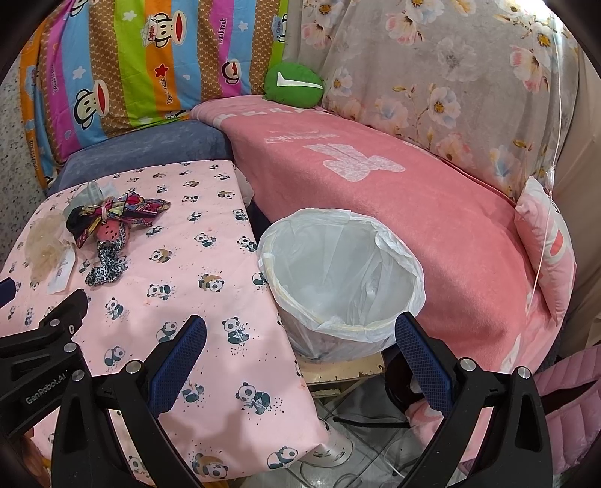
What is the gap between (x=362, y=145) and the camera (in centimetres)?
73.3

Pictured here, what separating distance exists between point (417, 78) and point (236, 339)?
1.12m

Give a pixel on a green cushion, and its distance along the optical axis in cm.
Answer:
(293, 85), 108.2 cm

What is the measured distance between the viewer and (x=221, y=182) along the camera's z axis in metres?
0.50

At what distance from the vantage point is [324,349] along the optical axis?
0.33 meters

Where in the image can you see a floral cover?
[450,75]

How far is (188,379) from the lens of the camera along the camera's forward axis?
7.85 inches

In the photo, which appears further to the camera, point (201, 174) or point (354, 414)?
point (354, 414)

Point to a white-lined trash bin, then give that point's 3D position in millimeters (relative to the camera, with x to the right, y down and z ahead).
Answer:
[338, 278], at (82, 58, 523)

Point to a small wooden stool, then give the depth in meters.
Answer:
[342,372], 0.468 meters

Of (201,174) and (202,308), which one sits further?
(201,174)

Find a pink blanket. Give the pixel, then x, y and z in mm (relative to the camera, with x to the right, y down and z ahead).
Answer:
(394, 195), at (209, -129, 488)

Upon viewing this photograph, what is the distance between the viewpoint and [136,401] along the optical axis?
47 mm

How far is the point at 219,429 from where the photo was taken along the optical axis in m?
0.17

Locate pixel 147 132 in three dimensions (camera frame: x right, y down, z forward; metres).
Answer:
(-0.716, -0.556, 0.797)

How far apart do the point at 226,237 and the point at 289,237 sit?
109 mm

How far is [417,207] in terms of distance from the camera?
0.47m

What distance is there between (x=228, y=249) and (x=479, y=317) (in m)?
0.43

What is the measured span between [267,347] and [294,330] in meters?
0.07

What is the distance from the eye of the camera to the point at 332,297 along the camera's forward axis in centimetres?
53.0

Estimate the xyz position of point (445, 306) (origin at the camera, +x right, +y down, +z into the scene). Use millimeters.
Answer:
(260, 98, 358)
